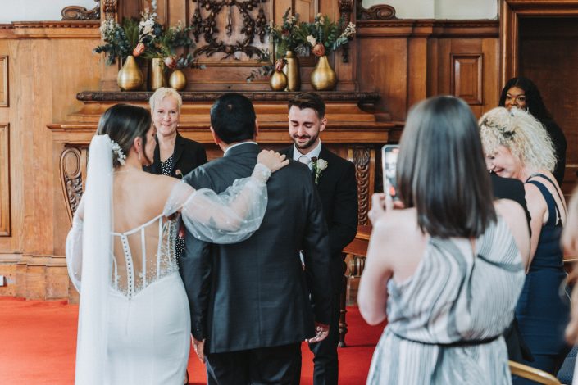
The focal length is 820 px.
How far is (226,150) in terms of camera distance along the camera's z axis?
3021mm

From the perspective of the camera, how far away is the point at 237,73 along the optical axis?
7055 millimetres

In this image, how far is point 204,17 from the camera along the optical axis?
23.1 ft

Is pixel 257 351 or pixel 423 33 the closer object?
pixel 257 351

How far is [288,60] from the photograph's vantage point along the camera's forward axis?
684cm

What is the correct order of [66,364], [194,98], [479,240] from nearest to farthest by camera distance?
[479,240] < [66,364] < [194,98]

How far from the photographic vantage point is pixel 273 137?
6523 millimetres

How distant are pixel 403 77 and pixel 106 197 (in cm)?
448

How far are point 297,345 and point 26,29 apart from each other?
4.84 m

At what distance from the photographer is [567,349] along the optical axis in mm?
2951

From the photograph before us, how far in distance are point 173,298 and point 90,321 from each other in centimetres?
30

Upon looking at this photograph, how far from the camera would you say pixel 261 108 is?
6.59m

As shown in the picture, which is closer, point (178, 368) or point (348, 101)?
point (178, 368)

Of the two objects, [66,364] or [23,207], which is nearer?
[66,364]

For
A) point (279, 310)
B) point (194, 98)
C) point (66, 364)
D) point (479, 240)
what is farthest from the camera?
point (194, 98)

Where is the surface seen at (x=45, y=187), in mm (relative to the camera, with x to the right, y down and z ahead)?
(-2082, -46, 6977)

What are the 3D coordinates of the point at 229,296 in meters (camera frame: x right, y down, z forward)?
(-0.21, 0.38, 2.95)

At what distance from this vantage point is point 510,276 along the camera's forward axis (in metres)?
1.98

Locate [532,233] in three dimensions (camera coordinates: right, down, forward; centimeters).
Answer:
(89, 15, 297)

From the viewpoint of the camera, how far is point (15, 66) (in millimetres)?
7047

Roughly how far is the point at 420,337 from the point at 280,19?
213 inches

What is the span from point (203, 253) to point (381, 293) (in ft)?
3.57

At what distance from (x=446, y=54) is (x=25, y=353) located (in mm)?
4202
